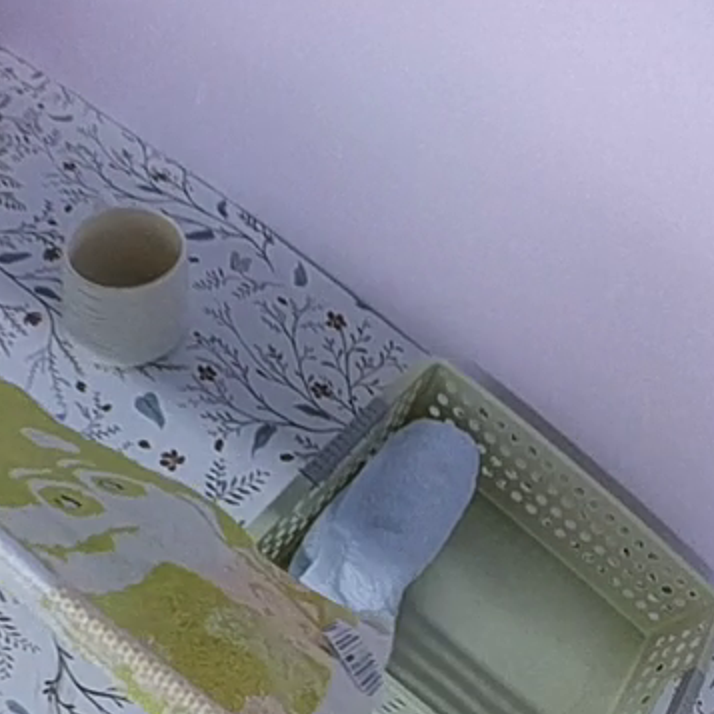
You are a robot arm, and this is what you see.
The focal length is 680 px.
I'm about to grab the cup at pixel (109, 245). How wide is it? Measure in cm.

Roughly 8.7 centimetres.

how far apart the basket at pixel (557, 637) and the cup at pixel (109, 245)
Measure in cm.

Roughly 44.6 centimetres.

